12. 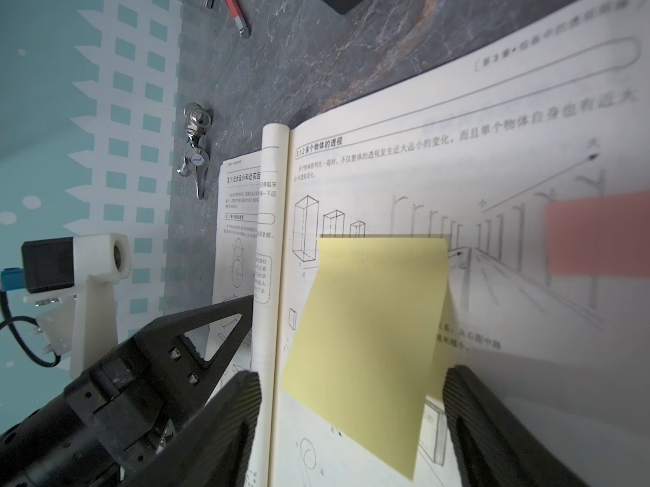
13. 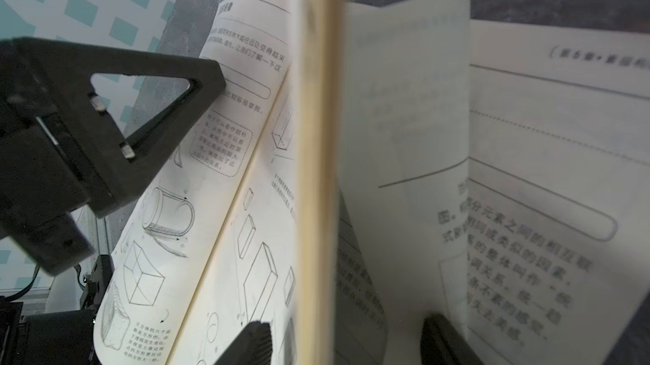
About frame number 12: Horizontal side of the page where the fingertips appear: left
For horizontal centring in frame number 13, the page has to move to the right.
